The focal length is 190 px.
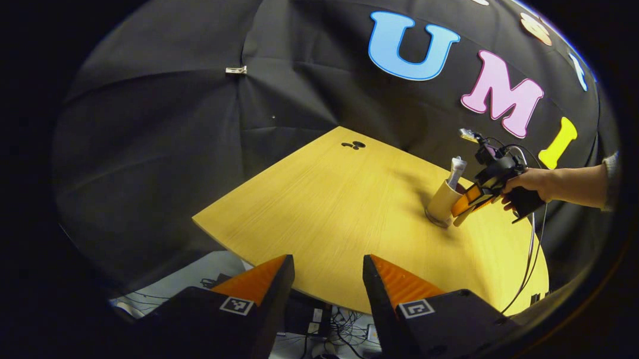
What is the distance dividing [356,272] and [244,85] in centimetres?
75.2

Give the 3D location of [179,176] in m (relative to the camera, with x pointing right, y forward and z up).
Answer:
(-0.499, 0.547, 0.009)

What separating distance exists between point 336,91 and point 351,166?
0.403 meters

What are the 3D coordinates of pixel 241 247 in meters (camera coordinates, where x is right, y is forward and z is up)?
(-0.132, 0.281, -0.129)

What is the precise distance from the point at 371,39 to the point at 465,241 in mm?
833

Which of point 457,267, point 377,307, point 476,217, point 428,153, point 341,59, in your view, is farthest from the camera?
point 428,153

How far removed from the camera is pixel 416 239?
36.4 centimetres

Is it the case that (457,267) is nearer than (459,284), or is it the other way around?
(459,284)

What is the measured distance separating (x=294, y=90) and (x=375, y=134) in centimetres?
41.7

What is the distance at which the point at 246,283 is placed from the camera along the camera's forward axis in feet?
0.329

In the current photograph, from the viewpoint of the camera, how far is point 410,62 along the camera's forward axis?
0.512 m

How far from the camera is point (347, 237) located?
1.134 ft

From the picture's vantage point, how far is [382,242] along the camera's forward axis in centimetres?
34.8

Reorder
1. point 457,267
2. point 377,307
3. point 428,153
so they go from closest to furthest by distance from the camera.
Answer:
point 377,307 < point 457,267 < point 428,153

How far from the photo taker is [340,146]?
0.683 meters

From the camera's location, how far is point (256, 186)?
0.414m

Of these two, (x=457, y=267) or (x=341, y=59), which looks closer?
(x=457, y=267)

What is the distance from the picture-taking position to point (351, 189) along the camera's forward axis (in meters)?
0.476

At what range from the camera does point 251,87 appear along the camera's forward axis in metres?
0.629

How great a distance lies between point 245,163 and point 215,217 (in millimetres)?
498

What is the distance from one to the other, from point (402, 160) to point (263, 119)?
0.604 meters

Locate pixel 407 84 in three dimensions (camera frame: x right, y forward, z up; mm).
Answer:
(330, 588, 417)
